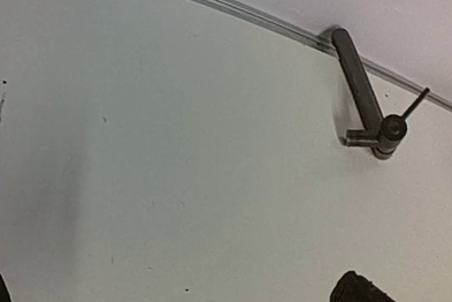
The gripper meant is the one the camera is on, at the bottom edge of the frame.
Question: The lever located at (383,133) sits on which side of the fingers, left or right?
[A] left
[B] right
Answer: B

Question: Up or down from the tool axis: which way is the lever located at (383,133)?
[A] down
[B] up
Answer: A

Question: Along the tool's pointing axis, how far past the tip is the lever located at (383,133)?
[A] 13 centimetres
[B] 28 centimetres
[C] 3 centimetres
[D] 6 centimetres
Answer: B

